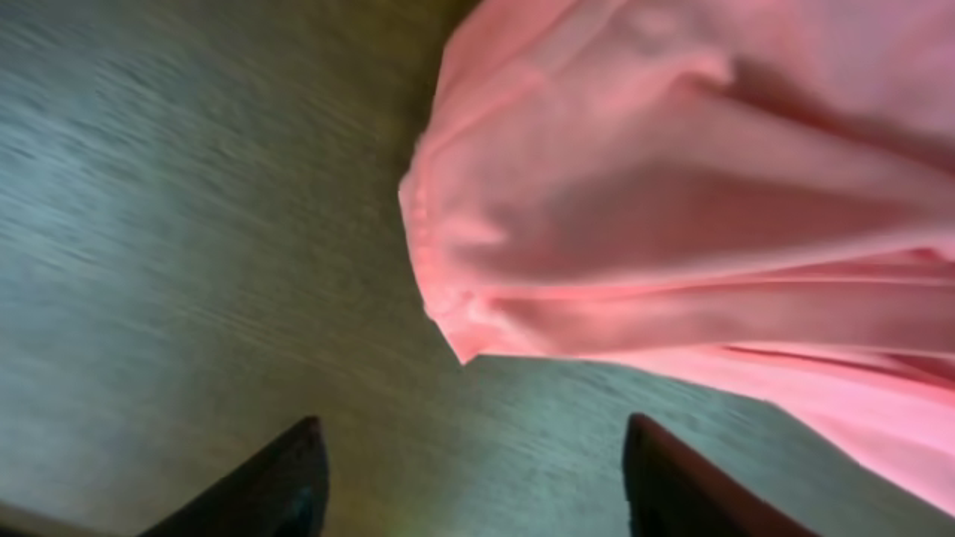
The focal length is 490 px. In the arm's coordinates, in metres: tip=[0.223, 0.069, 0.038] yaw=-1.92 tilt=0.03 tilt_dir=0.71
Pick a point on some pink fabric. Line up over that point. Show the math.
Pink fabric: at (678, 187)
Spot straight below the gripper: (480, 310)
Gap right in the picture: about 0.047 m
Gap up in the picture: about 0.040 m
Picture right, in the arm's axes = (cos(yaw), sin(yaw)) = (cos(-1.92), sin(-1.92)) = (-0.342, -0.940)
Picture up, in the arm's axes = (-sin(yaw), cos(yaw)) = (0.940, -0.342)
Move = gap right * picture right + gap up * picture up = 0.047 * (-0.342, -0.940) + 0.040 * (0.940, -0.342) = (0.022, -0.058) m
Target = tip + move = (0.223, 0.069) + (0.022, -0.058) = (0.245, 0.011) m
Length of the move = sqrt(0.022^2 + (-0.058)^2) = 0.062 m
Lined up before the move (within 0.02 m)? 0.062 >= 0.02, so no
